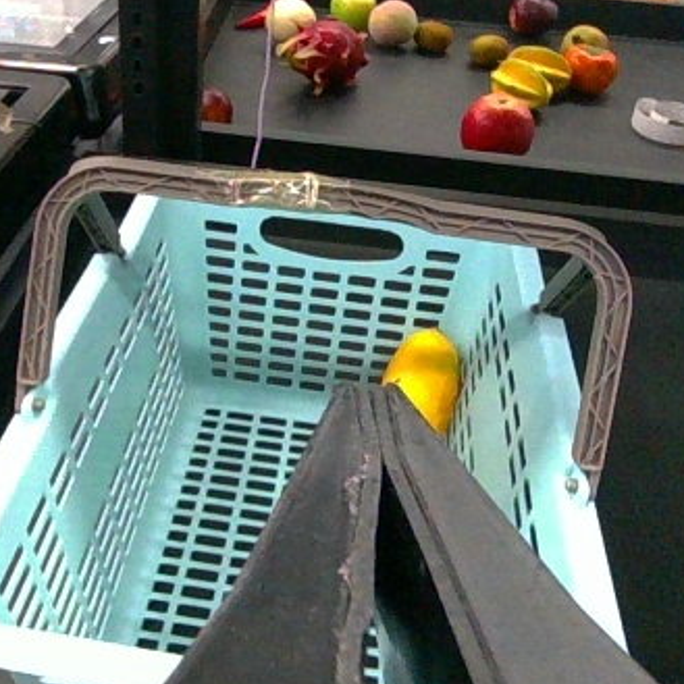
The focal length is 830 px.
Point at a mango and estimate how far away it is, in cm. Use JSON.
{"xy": [425, 375], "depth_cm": 61.9}
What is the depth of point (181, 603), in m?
0.541
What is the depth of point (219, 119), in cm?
111.5
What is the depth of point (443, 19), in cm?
162.4
